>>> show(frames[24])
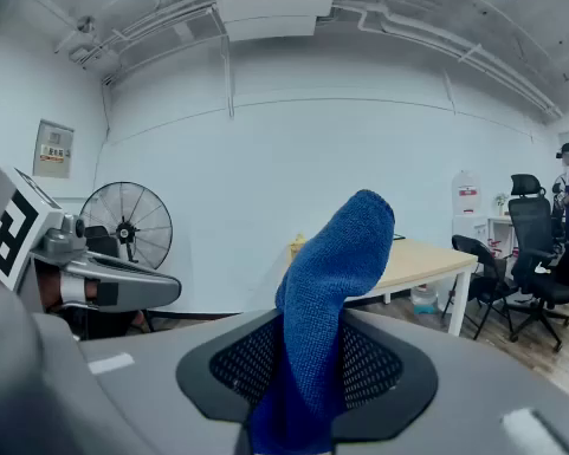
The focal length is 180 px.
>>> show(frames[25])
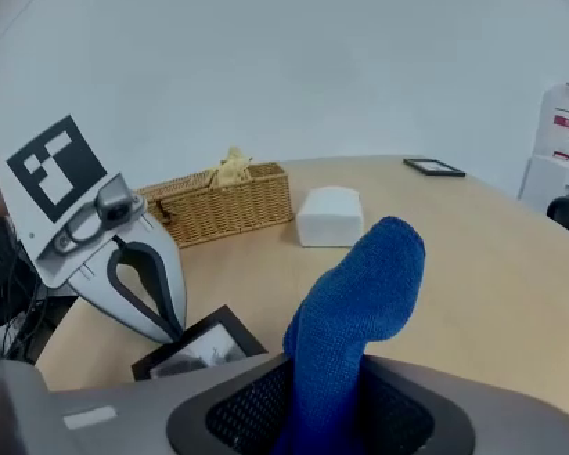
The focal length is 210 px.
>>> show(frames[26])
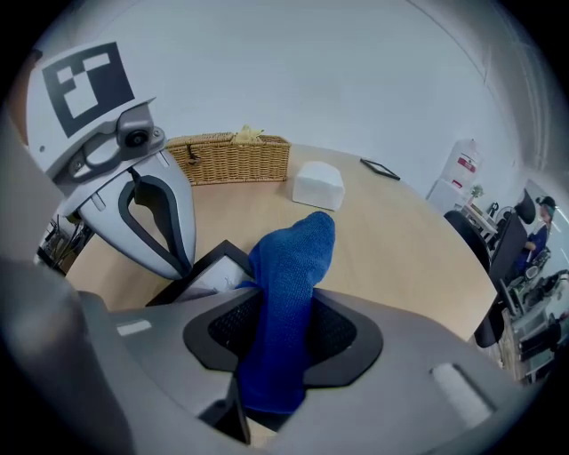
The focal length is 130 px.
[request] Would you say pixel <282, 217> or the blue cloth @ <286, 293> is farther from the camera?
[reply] That's pixel <282, 217>.
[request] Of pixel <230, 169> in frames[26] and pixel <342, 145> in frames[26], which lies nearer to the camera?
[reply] Pixel <230, 169> in frames[26] is closer to the camera.
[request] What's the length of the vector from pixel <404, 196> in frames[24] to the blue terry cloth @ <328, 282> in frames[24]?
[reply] Straight line: 1.83 meters.
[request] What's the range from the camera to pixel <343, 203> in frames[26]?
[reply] Estimated at 0.27 meters.
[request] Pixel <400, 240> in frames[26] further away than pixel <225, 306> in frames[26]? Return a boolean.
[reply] true
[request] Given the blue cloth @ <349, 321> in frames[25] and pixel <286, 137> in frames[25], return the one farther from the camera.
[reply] Pixel <286, 137> in frames[25] is further.
